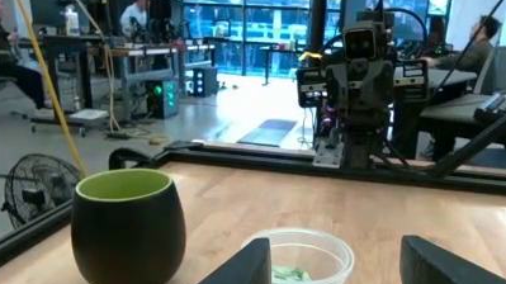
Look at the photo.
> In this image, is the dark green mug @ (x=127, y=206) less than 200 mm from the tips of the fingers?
nope
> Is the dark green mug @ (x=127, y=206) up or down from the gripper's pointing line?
down
